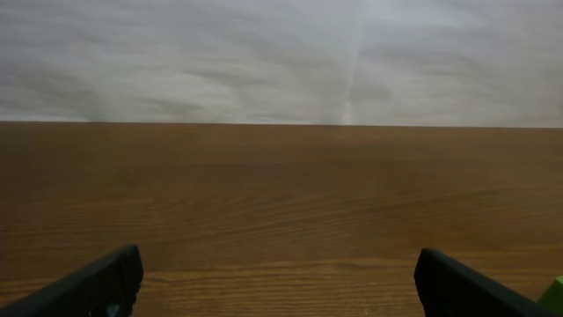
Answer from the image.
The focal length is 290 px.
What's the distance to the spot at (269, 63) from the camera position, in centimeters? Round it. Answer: 58
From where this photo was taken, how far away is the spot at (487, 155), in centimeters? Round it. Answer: 58
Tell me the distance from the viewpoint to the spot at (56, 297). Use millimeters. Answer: 64
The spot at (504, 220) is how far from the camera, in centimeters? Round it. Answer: 40
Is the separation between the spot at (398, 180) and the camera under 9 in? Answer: no
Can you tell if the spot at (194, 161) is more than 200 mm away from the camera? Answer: yes
